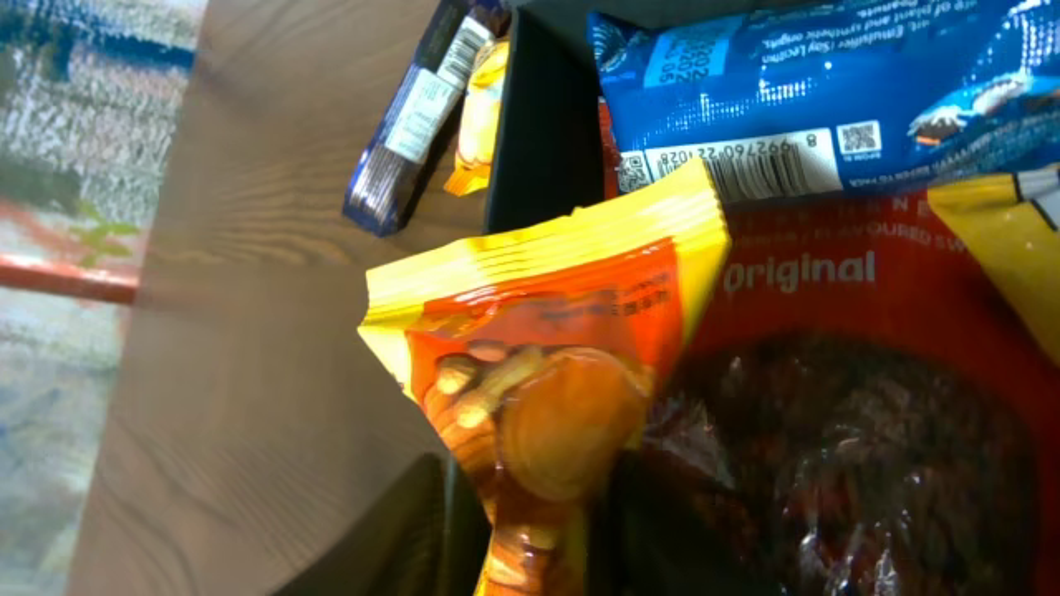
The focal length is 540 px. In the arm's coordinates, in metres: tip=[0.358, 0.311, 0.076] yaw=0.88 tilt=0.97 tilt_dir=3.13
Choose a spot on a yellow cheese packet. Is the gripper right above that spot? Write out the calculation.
Yellow cheese packet: at (999, 209)
Going straight down, the gripper lands at: (723, 474)
Gap right in the picture: about 0.072 m
Gap up in the picture: about 0.050 m
Picture right, in the arm's axes = (cos(yaw), sin(yaw)) = (cos(0.88), sin(0.88)) = (0.637, 0.771)
Picture up, in the arm's axes = (-sin(yaw), cos(yaw)) = (-0.771, 0.637)
Move = gap right * picture right + gap up * picture up = 0.072 * (0.637, 0.771) + 0.050 * (-0.771, 0.637) = (0.007, 0.087) m
New position = tip + move = (0.358, 0.311) + (0.007, 0.087) = (0.365, 0.398) m
Distance to move = sqrt(0.007^2 + 0.087^2) = 0.087 m
Lined up (within 0.02 m)? 0.087 >= 0.02, so no
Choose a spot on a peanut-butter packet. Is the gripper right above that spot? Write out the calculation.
Peanut-butter packet: at (527, 328)
Going straight down, the gripper lands at: (723, 474)
Gap right in the picture: about 0.012 m (measured in the arm's xy plane; from this camera angle, the point appears left of the landing spot)
Gap up in the picture: about 0.026 m
Picture right, in the arm's axes = (cos(yaw), sin(yaw)) = (cos(0.88), sin(0.88)) = (0.637, 0.771)
Picture up, in the arm's axes = (-sin(yaw), cos(yaw)) = (-0.771, 0.637)
Move = gap right * picture right + gap up * picture up = 0.012 * (0.637, 0.771) + 0.026 * (-0.771, 0.637) = (-0.012, 0.026) m
New position = tip + move = (0.358, 0.311) + (-0.012, 0.026) = (0.346, 0.337) m
Distance to move = sqrt((-0.012)^2 + 0.026^2) = 0.029 m
Lined up (within 0.02 m)? 0.029 >= 0.02, so no
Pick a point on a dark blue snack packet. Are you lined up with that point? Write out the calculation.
Dark blue snack packet: at (852, 96)
Going straight down, the gripper lands at: (723, 474)
Gap right in the picture: about 0.056 m
Gap up in the picture: about 0.064 m
Picture right, in the arm's axes = (cos(yaw), sin(yaw)) = (cos(0.88), sin(0.88)) = (0.637, 0.771)
Picture up, in the arm's axes = (-sin(yaw), cos(yaw)) = (-0.771, 0.637)
Move = gap right * picture right + gap up * picture up = 0.056 * (0.637, 0.771) + 0.064 * (-0.771, 0.637) = (-0.014, 0.084) m
New position = tip + move = (0.358, 0.311) + (-0.014, 0.084) = (0.344, 0.395) m
Distance to move = sqrt((-0.014)^2 + 0.084^2) = 0.085 m
Lined up (within 0.02 m)? 0.085 >= 0.02, so no
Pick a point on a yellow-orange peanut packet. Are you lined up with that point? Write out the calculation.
Yellow-orange peanut packet: at (481, 116)
Going straight down, the gripper lands at: (723, 474)
Gap right in the picture: about -0.071 m
Gap up in the picture: about 0.132 m
Picture right, in the arm's axes = (cos(yaw), sin(yaw)) = (cos(0.88), sin(0.88)) = (0.637, 0.771)
Picture up, in the arm's axes = (-sin(yaw), cos(yaw)) = (-0.771, 0.637)
Move = gap right * picture right + gap up * picture up = -0.071 * (0.637, 0.771) + 0.132 * (-0.771, 0.637) = (-0.147, 0.029) m
New position = tip + move = (0.358, 0.311) + (-0.147, 0.029) = (0.211, 0.340) m
Distance to move = sqrt((-0.147)^2 + 0.029^2) = 0.150 m
Lined up (within 0.02 m)? 0.150 >= 0.02, so no
